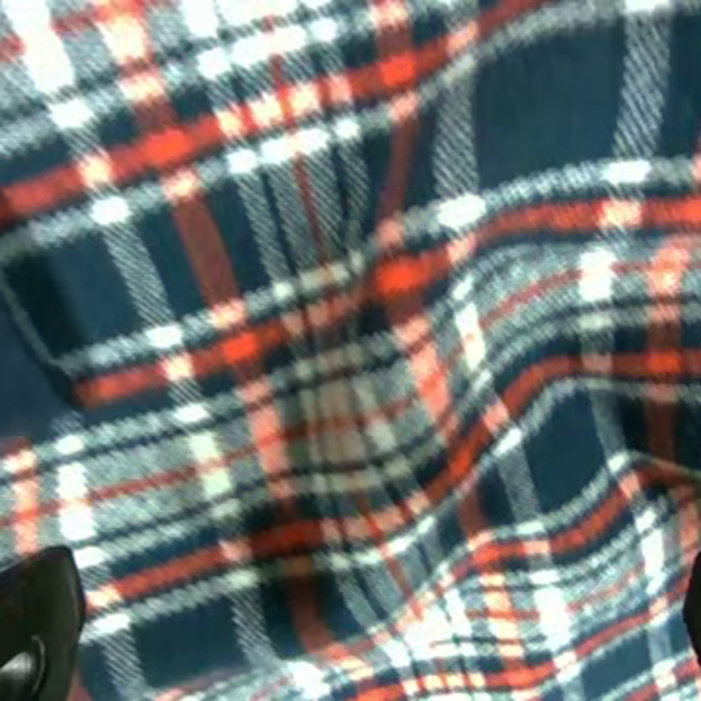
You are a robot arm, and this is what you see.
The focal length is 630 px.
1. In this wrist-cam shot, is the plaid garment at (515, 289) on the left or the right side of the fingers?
Right
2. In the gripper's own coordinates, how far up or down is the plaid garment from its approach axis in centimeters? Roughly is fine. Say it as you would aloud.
Three centimetres up
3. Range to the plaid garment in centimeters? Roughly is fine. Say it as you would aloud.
Twelve centimetres
